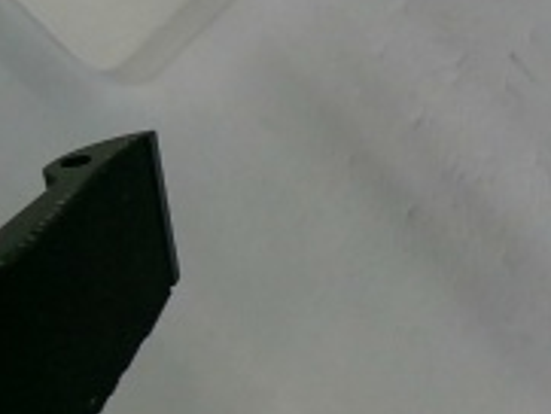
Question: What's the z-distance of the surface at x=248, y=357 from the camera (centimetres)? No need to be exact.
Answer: 24 centimetres

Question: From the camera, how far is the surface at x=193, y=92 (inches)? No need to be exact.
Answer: 10 inches

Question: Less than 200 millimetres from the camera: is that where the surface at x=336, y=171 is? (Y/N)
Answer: N

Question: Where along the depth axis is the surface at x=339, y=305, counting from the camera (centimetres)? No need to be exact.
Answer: 24 centimetres

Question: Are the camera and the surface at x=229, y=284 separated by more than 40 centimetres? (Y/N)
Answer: N

